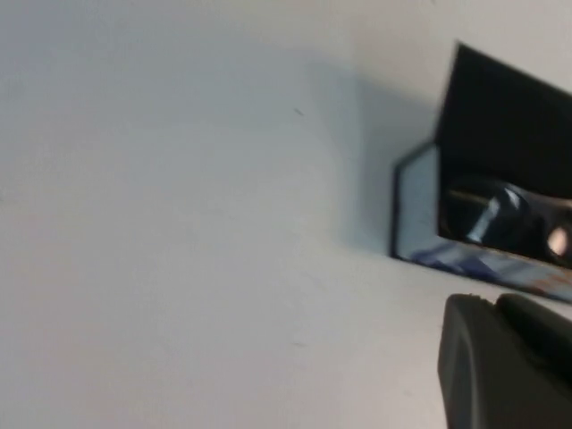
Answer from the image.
From the viewpoint of this photo, pixel <20, 215> is 22 cm away.
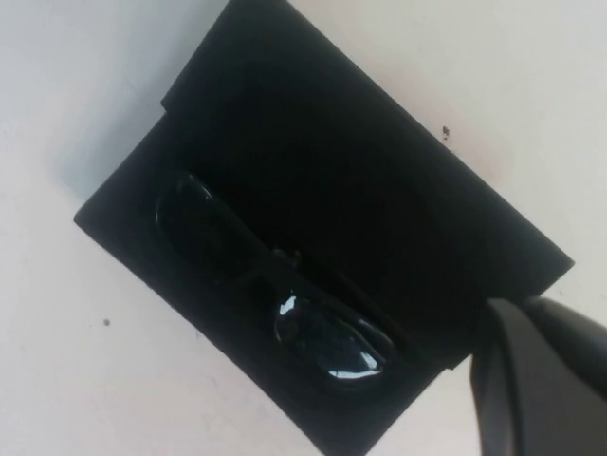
From the viewpoint of this photo, pixel <436, 65> is 28 cm away.
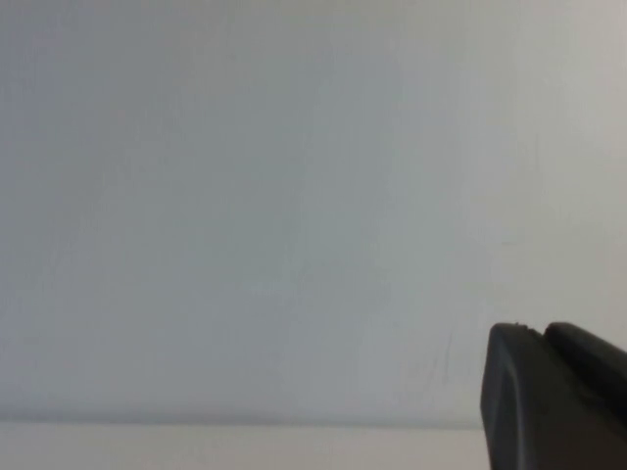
From the viewpoint of this photo, pixel <278, 417> is 74 cm away.
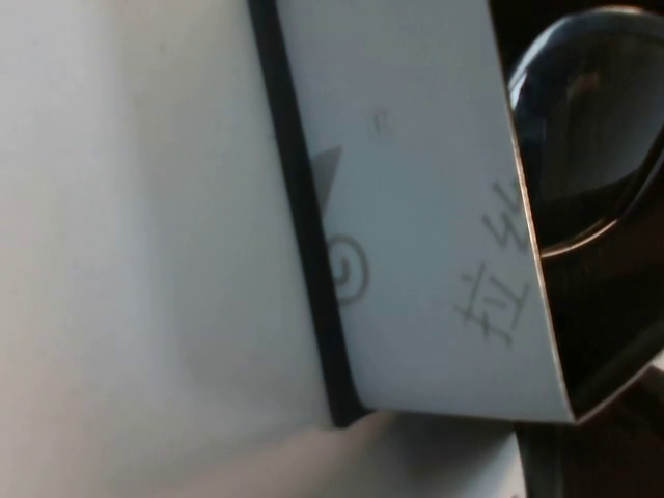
From the viewpoint of this photo, pixel <129, 183> is 6 cm away.
